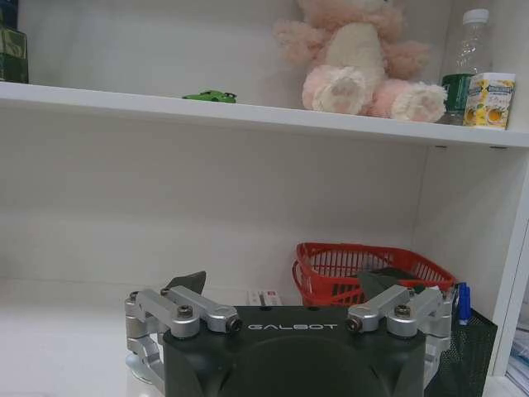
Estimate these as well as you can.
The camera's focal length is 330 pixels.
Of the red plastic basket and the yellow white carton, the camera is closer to the yellow white carton.
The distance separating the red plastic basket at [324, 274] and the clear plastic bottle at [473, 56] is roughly 450 millimetres.
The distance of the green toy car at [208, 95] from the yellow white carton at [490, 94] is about 387 millimetres.
